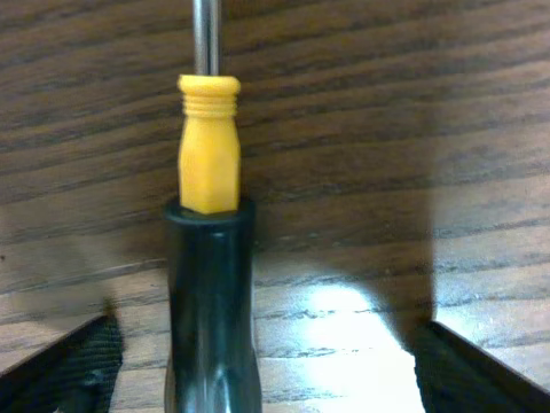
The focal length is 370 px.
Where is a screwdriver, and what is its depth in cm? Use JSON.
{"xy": [213, 382], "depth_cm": 7.8}
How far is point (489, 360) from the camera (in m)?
0.070
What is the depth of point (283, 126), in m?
0.077
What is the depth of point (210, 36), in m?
0.071
